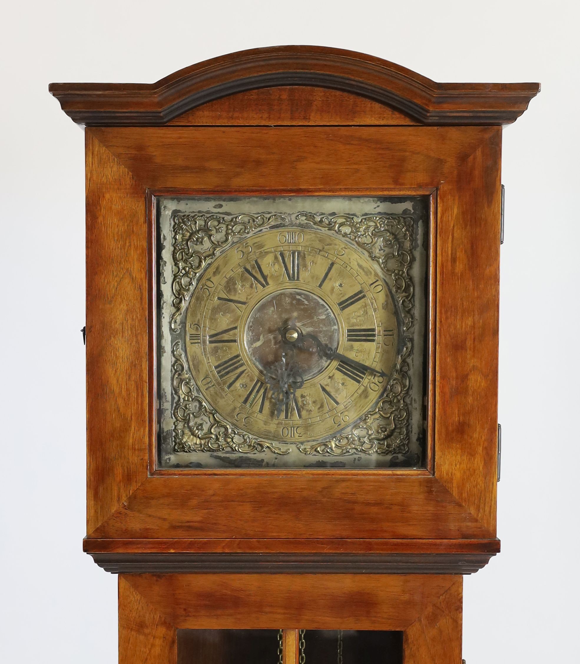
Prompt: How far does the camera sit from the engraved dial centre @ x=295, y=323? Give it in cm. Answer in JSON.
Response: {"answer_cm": 109.3}

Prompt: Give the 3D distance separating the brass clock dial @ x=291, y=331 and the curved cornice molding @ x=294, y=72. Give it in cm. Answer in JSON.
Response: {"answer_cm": 24.2}

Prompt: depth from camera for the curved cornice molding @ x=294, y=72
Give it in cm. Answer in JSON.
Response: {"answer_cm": 105.1}

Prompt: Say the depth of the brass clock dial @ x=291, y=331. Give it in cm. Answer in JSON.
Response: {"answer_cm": 109.0}

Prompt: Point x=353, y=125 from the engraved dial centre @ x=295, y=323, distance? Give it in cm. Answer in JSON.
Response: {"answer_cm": 19.5}

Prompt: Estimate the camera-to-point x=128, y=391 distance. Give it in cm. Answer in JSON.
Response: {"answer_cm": 107.1}

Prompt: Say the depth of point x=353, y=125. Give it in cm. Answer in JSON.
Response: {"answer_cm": 106.2}

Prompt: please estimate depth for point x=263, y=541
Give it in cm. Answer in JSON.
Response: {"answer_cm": 107.3}

